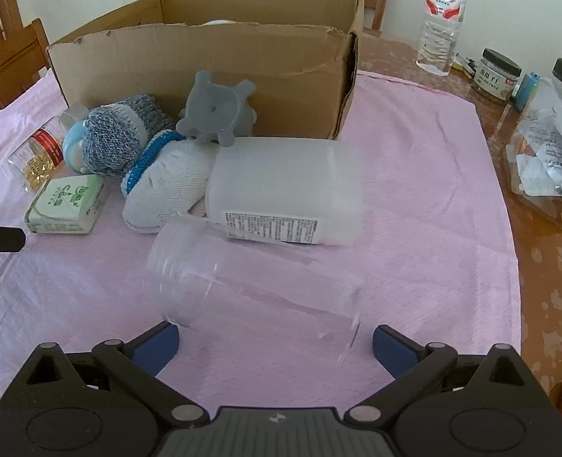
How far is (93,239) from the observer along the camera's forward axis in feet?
0.583

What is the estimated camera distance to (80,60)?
0.198 m

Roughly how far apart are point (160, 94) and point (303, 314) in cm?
20.6

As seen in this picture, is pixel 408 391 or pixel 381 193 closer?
pixel 408 391

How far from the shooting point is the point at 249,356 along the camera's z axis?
5.46 inches

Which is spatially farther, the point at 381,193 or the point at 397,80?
the point at 397,80

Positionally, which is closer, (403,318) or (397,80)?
(403,318)

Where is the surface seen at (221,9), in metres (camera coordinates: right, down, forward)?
(-0.079, -0.300, 0.324)

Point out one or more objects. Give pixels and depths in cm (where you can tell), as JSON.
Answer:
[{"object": "tissue pack", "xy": [67, 205], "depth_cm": 17.2}, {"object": "frosted tub", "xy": [287, 189], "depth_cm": 15.5}, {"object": "dark-lidded jar", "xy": [496, 77], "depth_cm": 33.6}, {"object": "water bottle", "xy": [443, 23]}]

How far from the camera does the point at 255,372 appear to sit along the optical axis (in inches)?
5.28

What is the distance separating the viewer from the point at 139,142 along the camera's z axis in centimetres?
18.5

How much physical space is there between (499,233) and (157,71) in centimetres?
29.5

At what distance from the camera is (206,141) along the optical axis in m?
0.168

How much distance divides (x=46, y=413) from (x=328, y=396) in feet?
0.401

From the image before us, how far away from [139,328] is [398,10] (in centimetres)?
120.3

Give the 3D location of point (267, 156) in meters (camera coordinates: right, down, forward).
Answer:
(-0.007, -0.041, 0.169)

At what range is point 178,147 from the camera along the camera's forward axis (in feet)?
0.595

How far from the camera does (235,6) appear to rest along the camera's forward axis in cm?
31.8
